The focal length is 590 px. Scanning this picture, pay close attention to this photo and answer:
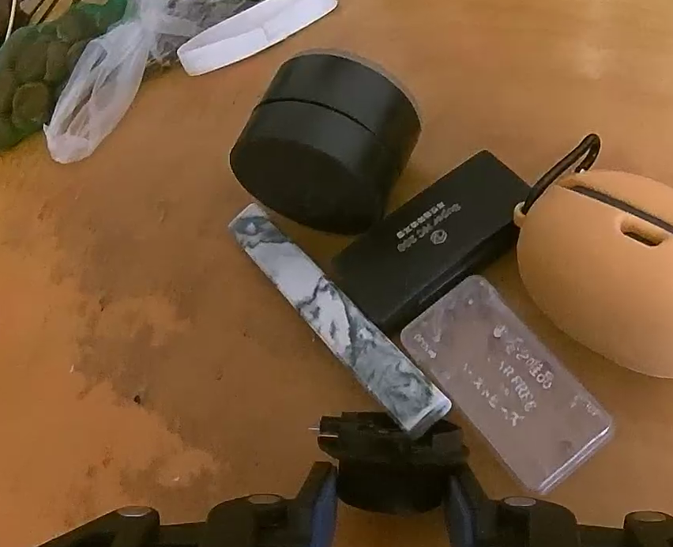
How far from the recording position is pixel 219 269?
0.240 metres

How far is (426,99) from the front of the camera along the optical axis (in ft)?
0.807

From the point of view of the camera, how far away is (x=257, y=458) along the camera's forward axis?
0.634 feet

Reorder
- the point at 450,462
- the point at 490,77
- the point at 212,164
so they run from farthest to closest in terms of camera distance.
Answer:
1. the point at 212,164
2. the point at 490,77
3. the point at 450,462

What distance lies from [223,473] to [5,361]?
0.154 m

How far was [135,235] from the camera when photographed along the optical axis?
10.69 inches

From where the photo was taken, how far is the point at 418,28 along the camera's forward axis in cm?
27.3

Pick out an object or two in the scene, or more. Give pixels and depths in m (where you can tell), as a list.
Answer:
- clear case (506,382)
- marble bar (336,323): 0.192 m
- tabletop (84,339): 0.253 m

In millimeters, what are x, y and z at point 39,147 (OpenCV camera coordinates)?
(-200, -88, 357)

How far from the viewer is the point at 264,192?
8.29 inches

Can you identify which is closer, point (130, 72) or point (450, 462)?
point (450, 462)

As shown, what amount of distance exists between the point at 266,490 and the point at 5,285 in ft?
0.692

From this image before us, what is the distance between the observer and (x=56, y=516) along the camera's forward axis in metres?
0.214

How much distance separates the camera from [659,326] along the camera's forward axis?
134mm

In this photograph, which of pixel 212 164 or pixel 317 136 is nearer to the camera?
pixel 317 136

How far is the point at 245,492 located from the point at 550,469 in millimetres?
100

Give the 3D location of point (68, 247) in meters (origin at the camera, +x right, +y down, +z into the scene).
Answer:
(-0.141, -0.016, 0.290)

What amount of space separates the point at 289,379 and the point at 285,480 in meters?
0.035
